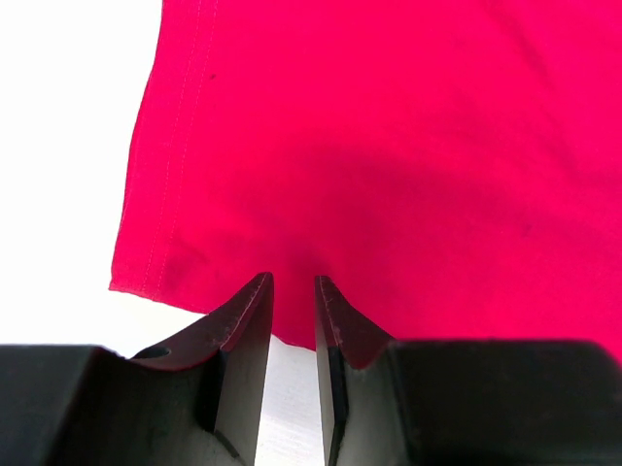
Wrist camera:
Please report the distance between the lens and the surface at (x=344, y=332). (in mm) about 88 mm
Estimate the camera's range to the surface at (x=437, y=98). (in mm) about 162 mm
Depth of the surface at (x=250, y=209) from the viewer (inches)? about 6.7 in
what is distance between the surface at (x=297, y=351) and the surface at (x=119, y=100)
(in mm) about 141 mm
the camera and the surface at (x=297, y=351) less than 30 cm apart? yes
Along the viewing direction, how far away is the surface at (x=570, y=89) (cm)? about 15.8 cm
